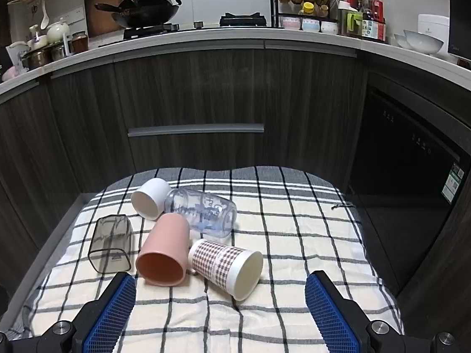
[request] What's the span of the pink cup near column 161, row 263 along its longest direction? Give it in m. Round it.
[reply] 0.12 m
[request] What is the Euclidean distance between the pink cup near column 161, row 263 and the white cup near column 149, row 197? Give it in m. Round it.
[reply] 0.14 m
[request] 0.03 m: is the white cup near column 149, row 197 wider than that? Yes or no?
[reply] yes
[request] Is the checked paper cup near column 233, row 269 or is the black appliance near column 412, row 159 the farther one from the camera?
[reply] the black appliance
